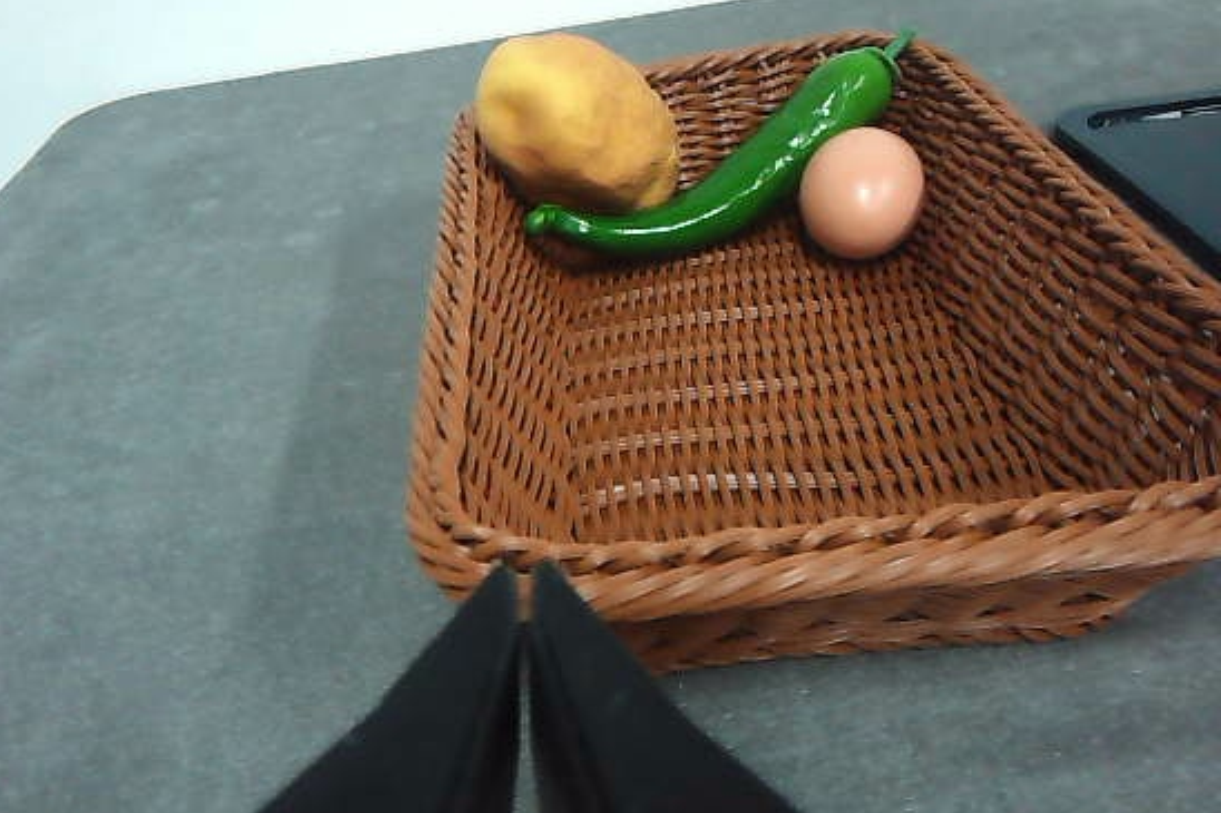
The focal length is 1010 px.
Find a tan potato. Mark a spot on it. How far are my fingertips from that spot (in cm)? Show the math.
Where the fingertips would meet: pixel (532, 593), depth ≈ 12.3 cm
Tan potato: pixel (575, 123), depth ≈ 35.5 cm
Forward = object depth - fingertip depth = 35.5 - 12.3 = 23.2 cm
Right of the fingertips ≈ 1.7 cm
Down from the fingertips ≈ -10.9 cm
Straight-line distance = √(forward² + right² + down²) = √(23.2² + 1.7² + (-10.9)²) = 25.7 cm
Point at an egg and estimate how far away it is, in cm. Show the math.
Pixel: (863, 190)
Edge pixels: (832, 252), (891, 135)
Span in pixels = √((891 - 832)² + (252 - 135)²) = 131 px
Physical span ≈ 4.6 cm
Depth = focal length · physical span / span in pixels = 1010 · 4.6 / 131 = 35.5 cm
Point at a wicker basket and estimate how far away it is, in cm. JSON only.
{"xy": [1043, 533], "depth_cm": 19.2}
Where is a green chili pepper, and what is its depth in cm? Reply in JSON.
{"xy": [743, 179], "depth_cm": 38.7}
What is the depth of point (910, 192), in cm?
35.2
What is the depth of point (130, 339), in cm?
42.4
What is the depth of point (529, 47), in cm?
36.3
